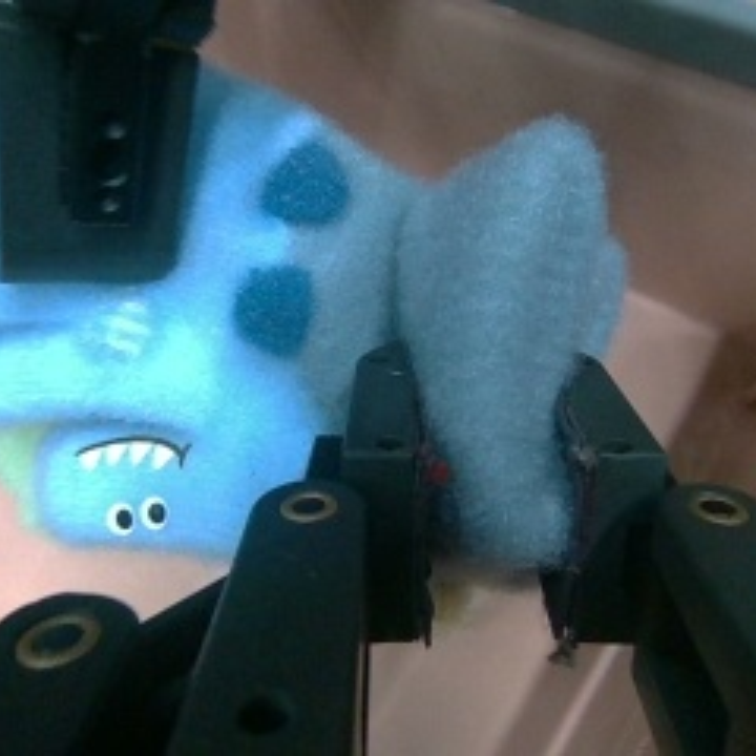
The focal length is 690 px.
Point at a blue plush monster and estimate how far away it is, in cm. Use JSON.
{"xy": [155, 389], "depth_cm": 11.1}
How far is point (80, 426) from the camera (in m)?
0.12
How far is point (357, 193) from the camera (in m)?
0.10
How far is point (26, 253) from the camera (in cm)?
9.3
